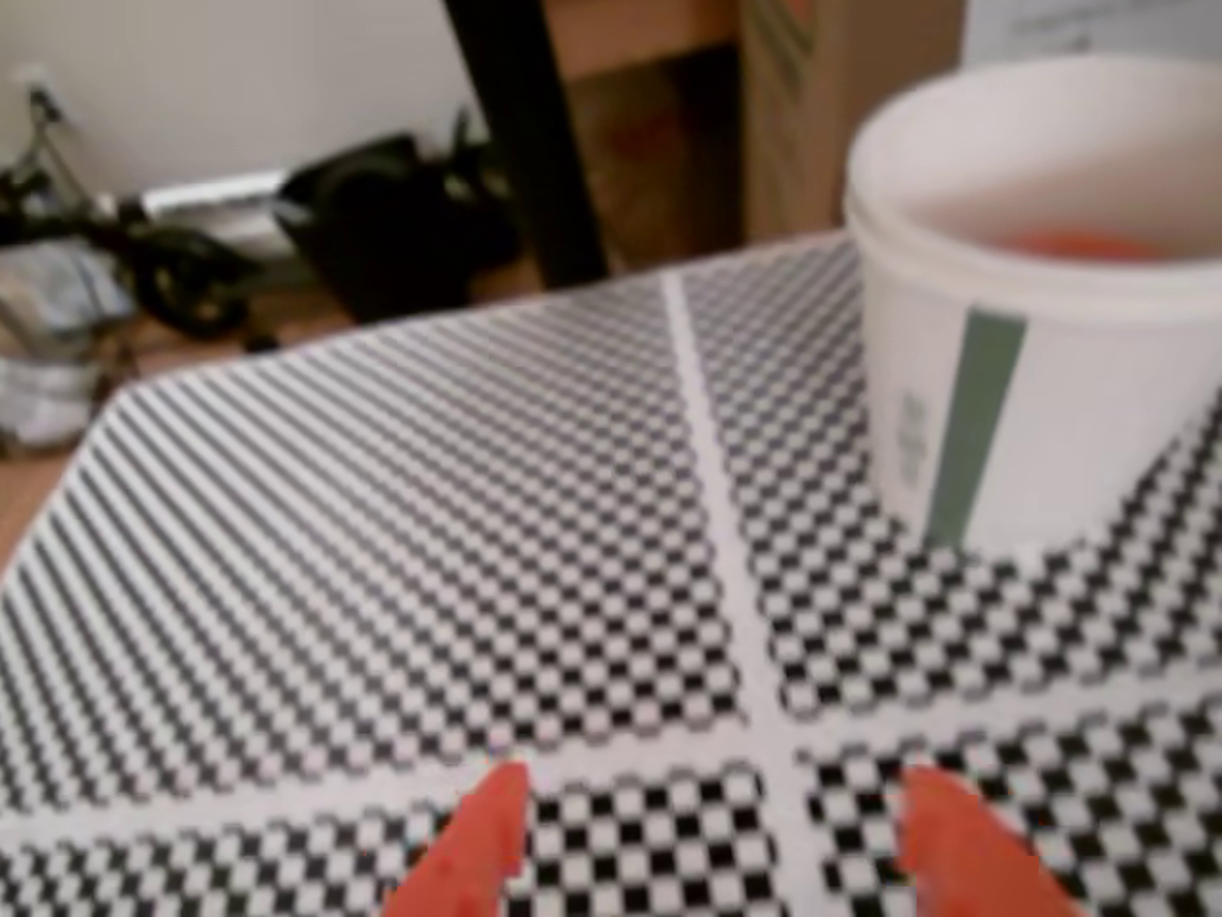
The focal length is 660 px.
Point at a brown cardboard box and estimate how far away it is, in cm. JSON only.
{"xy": [839, 106], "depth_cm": 38.9}
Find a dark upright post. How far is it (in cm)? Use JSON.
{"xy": [524, 144], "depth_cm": 25.4}
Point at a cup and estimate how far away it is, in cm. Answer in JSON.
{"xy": [1039, 363], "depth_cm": 12.4}
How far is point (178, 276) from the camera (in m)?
1.557
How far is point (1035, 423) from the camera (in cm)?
13.8
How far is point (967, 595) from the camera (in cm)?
17.6
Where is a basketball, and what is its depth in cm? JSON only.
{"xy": [1070, 245], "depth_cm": 15.6}
